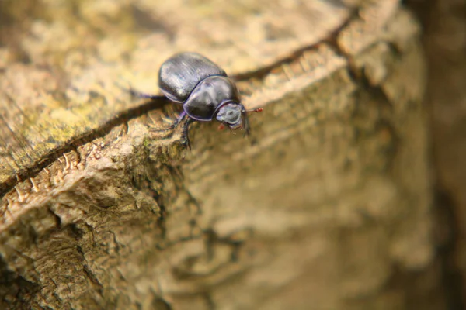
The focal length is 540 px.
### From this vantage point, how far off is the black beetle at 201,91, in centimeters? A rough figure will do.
8 centimetres.

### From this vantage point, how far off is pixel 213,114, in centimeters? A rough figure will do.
8 centimetres.

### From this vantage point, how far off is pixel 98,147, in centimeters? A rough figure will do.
7 centimetres.

